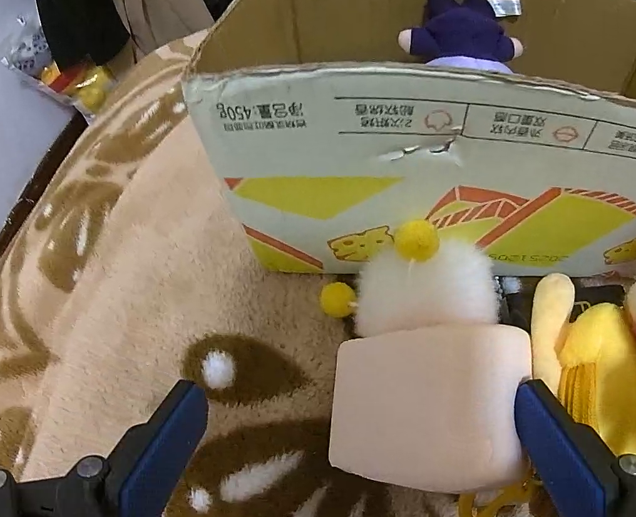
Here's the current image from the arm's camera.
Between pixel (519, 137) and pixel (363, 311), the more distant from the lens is pixel (363, 311).
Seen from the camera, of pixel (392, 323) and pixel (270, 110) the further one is pixel (392, 323).
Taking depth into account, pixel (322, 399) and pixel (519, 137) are 12.9 cm apart.
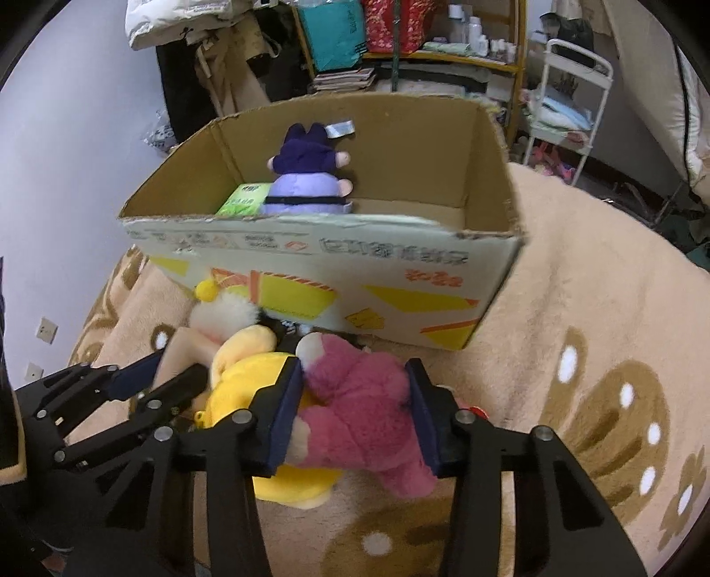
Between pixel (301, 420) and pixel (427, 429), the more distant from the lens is pixel (301, 420).
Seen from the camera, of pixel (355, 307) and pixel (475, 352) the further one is pixel (475, 352).
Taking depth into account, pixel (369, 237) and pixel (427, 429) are 6.7 cm apart.
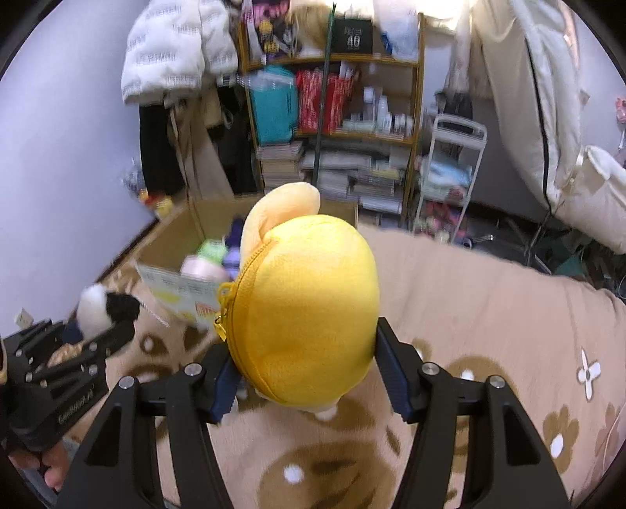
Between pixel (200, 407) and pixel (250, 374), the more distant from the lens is pixel (250, 374).
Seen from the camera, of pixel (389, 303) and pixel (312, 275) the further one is pixel (389, 303).
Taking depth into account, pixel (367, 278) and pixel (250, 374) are 6.1 cm apart.
